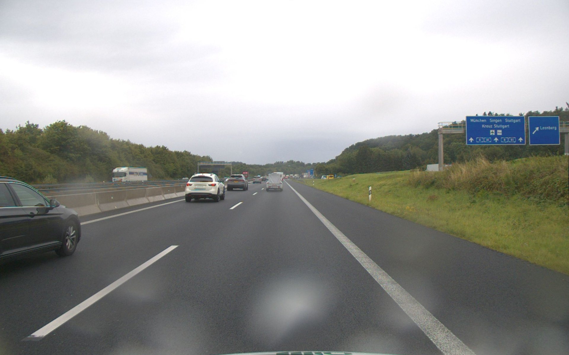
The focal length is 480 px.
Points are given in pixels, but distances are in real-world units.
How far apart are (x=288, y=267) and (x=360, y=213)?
41.4 feet

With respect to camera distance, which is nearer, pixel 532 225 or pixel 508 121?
pixel 532 225

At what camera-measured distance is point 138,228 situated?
13714 mm

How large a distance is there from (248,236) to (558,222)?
8935mm

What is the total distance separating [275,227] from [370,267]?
6650mm

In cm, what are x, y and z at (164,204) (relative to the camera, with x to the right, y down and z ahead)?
(-657, 151, 2531)

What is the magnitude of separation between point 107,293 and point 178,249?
3949 mm

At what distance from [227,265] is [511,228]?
960cm

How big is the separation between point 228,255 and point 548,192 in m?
13.3

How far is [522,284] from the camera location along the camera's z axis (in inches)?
273

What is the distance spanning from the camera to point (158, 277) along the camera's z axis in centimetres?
740

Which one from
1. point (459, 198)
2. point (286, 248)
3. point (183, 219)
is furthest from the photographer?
point (459, 198)

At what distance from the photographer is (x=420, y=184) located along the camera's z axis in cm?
3311

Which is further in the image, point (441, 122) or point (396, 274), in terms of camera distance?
point (441, 122)

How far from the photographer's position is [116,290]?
6370 millimetres

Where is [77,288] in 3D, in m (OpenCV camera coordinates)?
(-2.88, 1.49, 6.51)

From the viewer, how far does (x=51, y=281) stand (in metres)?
6.88

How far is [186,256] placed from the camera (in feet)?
30.2

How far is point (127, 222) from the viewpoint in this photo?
621 inches

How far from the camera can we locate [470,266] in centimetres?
847

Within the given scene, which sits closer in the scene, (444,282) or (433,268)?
(444,282)

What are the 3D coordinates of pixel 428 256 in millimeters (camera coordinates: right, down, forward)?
(2729, 1536, 9386)

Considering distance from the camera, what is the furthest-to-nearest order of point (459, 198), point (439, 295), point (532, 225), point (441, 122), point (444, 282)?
point (441, 122)
point (459, 198)
point (532, 225)
point (444, 282)
point (439, 295)
